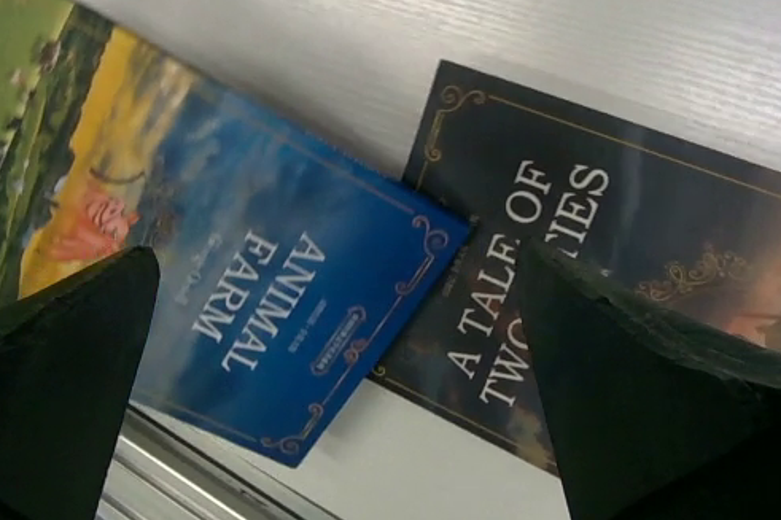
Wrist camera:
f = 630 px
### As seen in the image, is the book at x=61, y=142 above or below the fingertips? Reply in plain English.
The book at x=61, y=142 appears above the fingertips in the image.

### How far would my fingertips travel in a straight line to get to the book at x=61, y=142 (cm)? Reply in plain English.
That's about 14.3 centimeters.

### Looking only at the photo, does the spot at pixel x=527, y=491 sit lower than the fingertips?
Yes.

